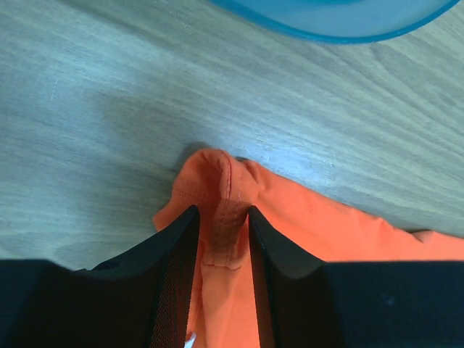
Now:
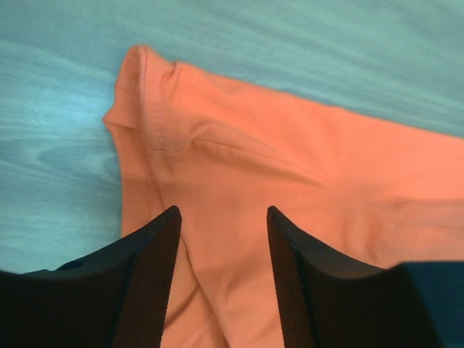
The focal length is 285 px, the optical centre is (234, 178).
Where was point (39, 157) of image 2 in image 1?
[55, 252]
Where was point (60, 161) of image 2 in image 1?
[79, 257]
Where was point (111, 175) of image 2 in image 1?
hidden
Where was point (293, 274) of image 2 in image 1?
on the gripper
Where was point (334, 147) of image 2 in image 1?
[378, 250]
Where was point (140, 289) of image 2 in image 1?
on the gripper
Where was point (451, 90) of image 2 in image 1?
out of view
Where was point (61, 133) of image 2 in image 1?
[84, 228]
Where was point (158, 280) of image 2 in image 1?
on the gripper
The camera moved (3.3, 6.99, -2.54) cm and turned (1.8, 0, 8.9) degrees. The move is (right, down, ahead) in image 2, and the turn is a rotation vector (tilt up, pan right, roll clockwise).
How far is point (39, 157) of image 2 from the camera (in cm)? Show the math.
Match in image 1: (55, 252)
Lens distortion: small
Without the rotation = (55, 252) rotated by (-1.8, 0, -8.9) degrees = (68, 289)
Parallax in y = 289 - 157 = 132 px
Pixels from centre = 289 - 178 = 111 px
Depth = (focal length * move down - pixels from centre * move ahead) / parallax = (285 * 6.99 - 111 * (-2.54)) / 132 = (1992.15 - (-281.94)) / 132 = 2274.09 / 132 = 17.2 cm
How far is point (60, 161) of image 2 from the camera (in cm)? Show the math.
Match in image 1: (79, 257)
Lens distortion: small
Without the rotation = (79, 257) rotated by (-1.8, 0, -8.9) degrees = (92, 290)
Parallax in y = 290 - 161 = 129 px
Pixels from centre = 290 - 178 = 112 px
Depth = (focal length * move down - pixels from centre * move ahead) / parallax = (285 * 6.99 - 112 * (-2.54)) / 129 = (1992.15 - (-284.48)) / 129 = 2276.63 / 129 = 17.6 cm
